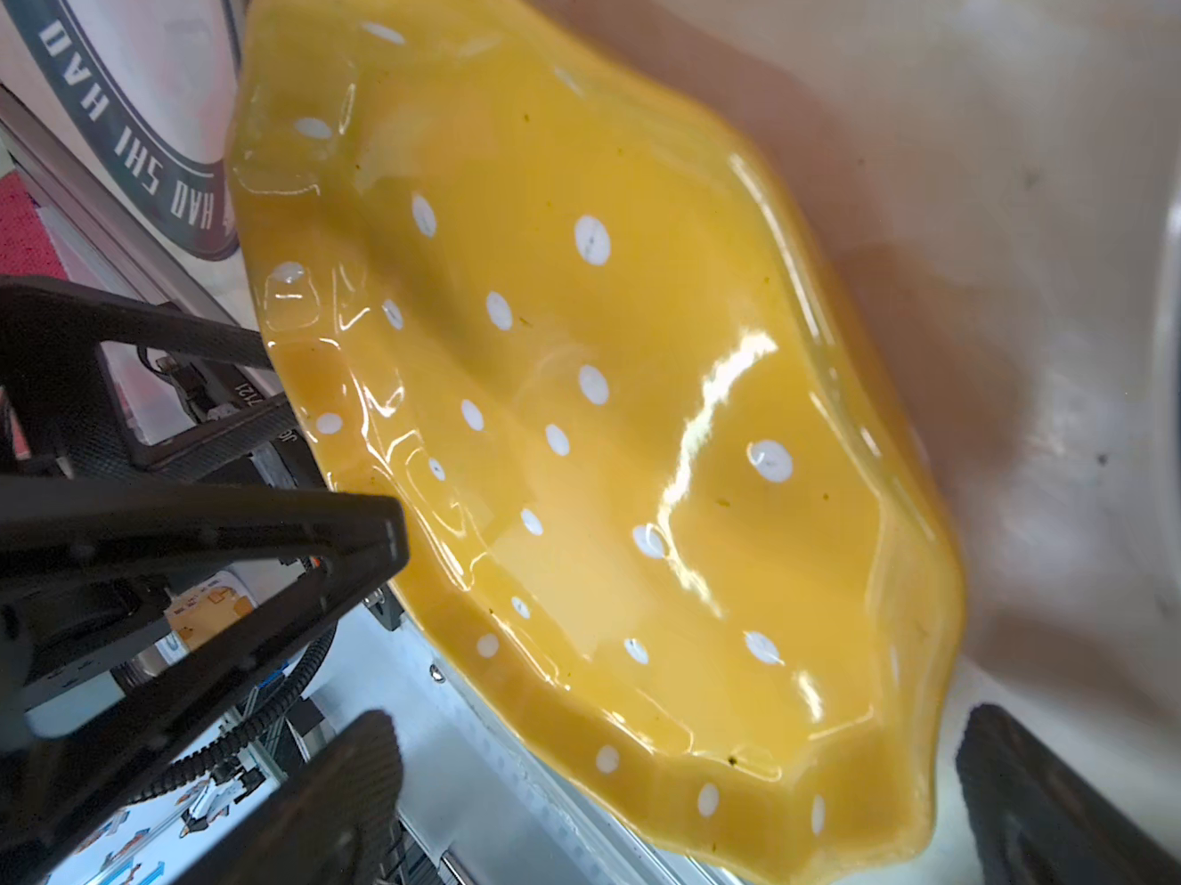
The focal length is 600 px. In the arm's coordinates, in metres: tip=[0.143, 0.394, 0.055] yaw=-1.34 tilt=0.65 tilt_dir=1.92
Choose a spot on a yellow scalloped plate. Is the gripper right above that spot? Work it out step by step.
Yellow scalloped plate: at (565, 340)
Going straight down, the gripper lands at: (766, 611)
Offset right in the picture ≈ -0.047 m
Offset up in the picture ≈ 0.042 m
Picture right, in the arm's axes = (cos(yaw), sin(yaw)) = (cos(-1.34), sin(-1.34)) = (0.229, -0.973)
Picture up, in the arm's axes = (-sin(yaw), cos(yaw)) = (0.973, 0.229)
Move = offset right * picture right + offset up * picture up = -0.047 * (0.229, -0.973) + 0.042 * (0.973, 0.229) = (0.030, 0.055) m
Target = tip + move = (0.143, 0.394) + (0.030, 0.055) = (0.173, 0.449) m
Length of the move = sqrt(0.030^2 + 0.055^2) = 0.063 m
Lined up (within 0.02 m)? 0.063 >= 0.02, so no
